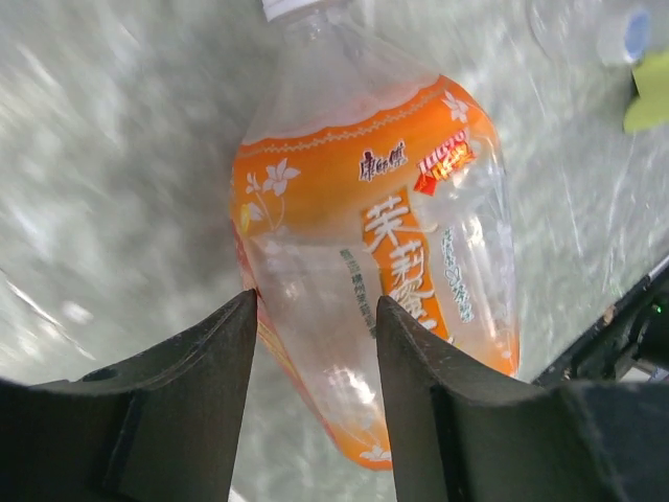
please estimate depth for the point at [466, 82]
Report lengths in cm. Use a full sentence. From the lens, the point at [466, 82] is about 21.3 centimetres away.
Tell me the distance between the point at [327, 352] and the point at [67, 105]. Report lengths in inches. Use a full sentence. The point at [327, 352] and the point at [67, 105] are 4.9 inches apart.
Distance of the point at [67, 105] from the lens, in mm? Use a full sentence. The camera is separated from the point at [67, 105] by 139 millimetres.
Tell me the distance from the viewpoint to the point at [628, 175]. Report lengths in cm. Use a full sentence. The camera is separated from the point at [628, 175] by 31.0 centimetres.
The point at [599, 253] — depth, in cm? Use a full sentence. From where the picture was taken, the point at [599, 253] is about 32.3 centimetres away.
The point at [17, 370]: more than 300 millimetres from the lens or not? nope
